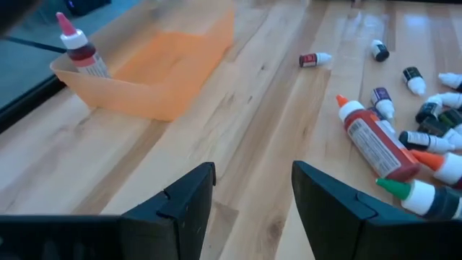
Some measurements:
Measure how far the orange tray at pixel (155, 72) is from the gripper's fingertips.
1) 18 cm
2) 34 cm
Answer: 2
